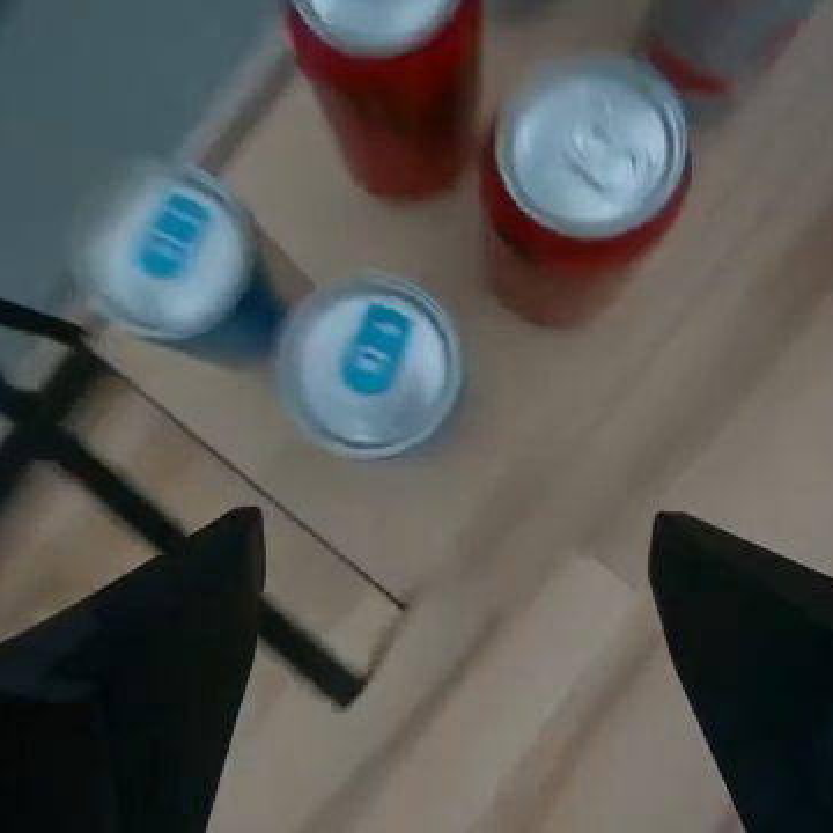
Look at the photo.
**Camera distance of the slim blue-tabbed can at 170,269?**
Approximately 0.213 m

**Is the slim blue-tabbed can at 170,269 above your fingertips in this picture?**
Yes

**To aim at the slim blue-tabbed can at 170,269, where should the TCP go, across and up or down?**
Left: 0.079 m, then up: 0.024 m

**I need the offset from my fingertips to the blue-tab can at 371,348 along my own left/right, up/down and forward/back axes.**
Left: 0.021 m, then up: 0.005 m, then forward: 0.101 m

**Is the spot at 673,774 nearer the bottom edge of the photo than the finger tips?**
Yes

